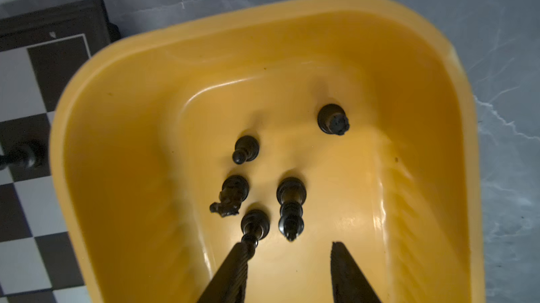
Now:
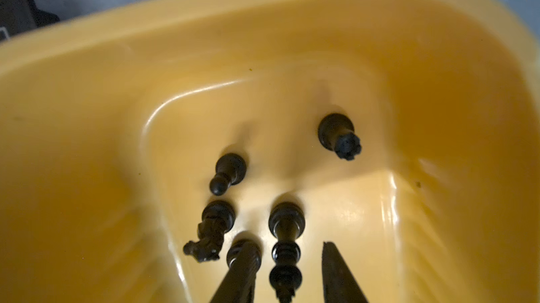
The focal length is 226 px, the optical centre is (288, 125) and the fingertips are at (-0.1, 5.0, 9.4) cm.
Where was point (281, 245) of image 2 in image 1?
[287, 204]
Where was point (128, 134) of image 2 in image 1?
[166, 120]
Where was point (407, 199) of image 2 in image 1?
[389, 174]
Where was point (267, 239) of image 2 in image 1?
[275, 208]
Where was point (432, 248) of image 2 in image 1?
[409, 213]
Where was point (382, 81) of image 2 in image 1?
[365, 78]
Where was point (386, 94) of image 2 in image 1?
[370, 88]
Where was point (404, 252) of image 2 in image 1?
[388, 221]
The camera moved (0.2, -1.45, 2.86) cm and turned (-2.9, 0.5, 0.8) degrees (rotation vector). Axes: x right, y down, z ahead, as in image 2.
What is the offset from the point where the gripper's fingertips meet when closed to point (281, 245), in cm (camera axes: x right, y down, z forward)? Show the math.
Match in image 1: (287, 204)
Lens distortion: small
Without the rotation = (287, 204) rotated by (2.9, -0.5, -0.8) degrees = (286, 191)
Shift in y = 191 - 245 = -54 px
Pixels from centre = 191 - 125 = 66 px
Depth = (focal length * move down - pixels from centre * move ahead) / shift = (226 * (-1.45) - 66 * 2.86) / (-54) = (-327.7 - 188.76) / (-54) = -516.46 / (-54) = 9.6 cm
Right of the camera: about -0.3 cm
Down from the camera: about 4.8 cm
Offset = (right, down, depth) - fingertips = (-0.3, 4.8, 9.6) - (-0.1, 5.0, 9.4) = (-0.2, -0.2, 0.2) cm
Between the fingers? yes
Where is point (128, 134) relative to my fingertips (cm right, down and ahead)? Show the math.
Match in image 1: (166, 120)
Lens distortion: small
Without the rotation = (166, 120) rotated by (2.9, -0.5, -0.8) degrees = (163, 110)
Shift in x = 163 - 128 = 35 px
Pixels from centre = 163 - 288 = -125 px
Depth = (focal length * move right - pixels from centre * move ahead) / shift = (226 * 0.2 - (-125) * 2.86) / 35 = (45.2 - (-357.5)) / 35 = 402.7 / 35 = 11.5 cm
Right of the camera = (x - centre x) * depth / focal length = (128 - 288) * 11.5 / 226 = -8.1 cm
Down from the camera = (y - centre y) * depth / focal length = (134 - 125) * 11.5 / 226 = 0.5 cm
Offset = (right, down, depth) - fingertips = (-8.1, 0.5, 11.5) - (-0.1, 5.0, 9.4) = (-8.0, -4.5, 2.1) cm
Between the fingers? no
